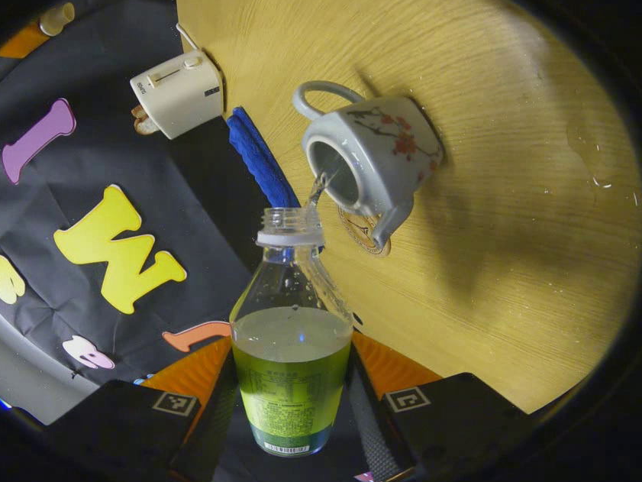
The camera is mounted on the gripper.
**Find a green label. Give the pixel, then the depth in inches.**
(292, 399), 4 in

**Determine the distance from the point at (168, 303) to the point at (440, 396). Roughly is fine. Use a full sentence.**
The segment joining the point at (168, 303) and the point at (440, 396) has a length of 26 in.

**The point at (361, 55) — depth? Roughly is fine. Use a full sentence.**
The distance between the lens and the point at (361, 55) is 4 in.

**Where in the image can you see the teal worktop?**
I don't see the teal worktop anywhere in the frame.

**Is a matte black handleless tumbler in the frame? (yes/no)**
No.

